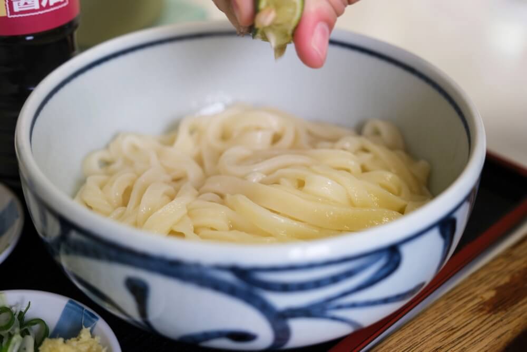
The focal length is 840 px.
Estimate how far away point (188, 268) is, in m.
0.298
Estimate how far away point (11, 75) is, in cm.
43.9
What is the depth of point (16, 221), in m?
0.424
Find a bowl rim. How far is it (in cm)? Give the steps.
Pixel: (243, 249)
Edge pixels: (18, 157), (477, 179)
Span in the image = sqrt((477 - 18)^2 + (179 - 157)^2) = 460 px
True span: about 17.5 cm
Depth = focal length * true span / span in the image = 840 * 17.5 / 460 = 32.0 cm
